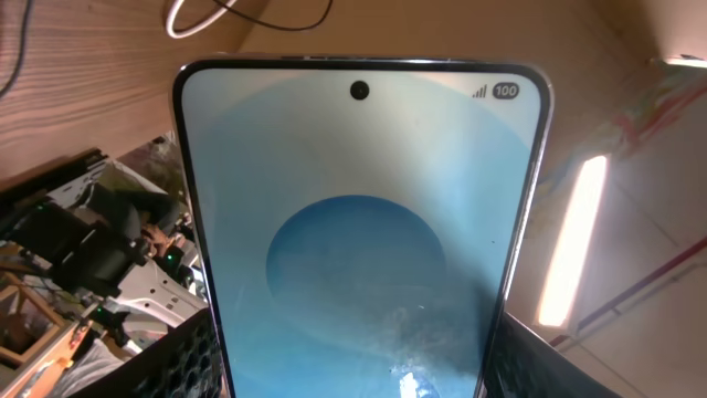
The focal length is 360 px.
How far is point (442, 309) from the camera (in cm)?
8.6
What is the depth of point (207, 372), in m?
0.082
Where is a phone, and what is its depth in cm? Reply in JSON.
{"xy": [361, 159], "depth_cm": 7.4}
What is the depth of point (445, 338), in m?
0.089
